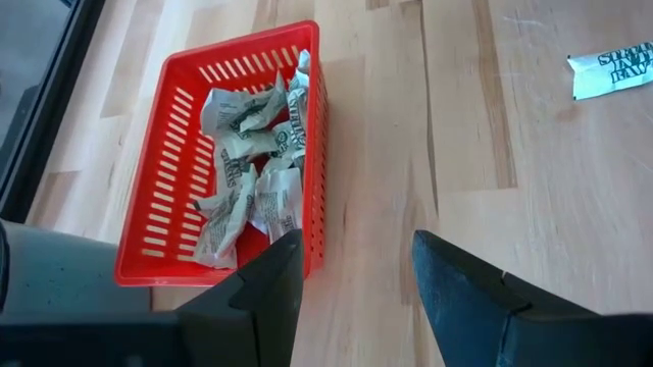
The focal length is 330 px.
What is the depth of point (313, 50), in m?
0.187
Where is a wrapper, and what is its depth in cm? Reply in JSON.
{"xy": [614, 69], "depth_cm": 17.8}
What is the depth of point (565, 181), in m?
0.176
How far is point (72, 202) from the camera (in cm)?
28.9
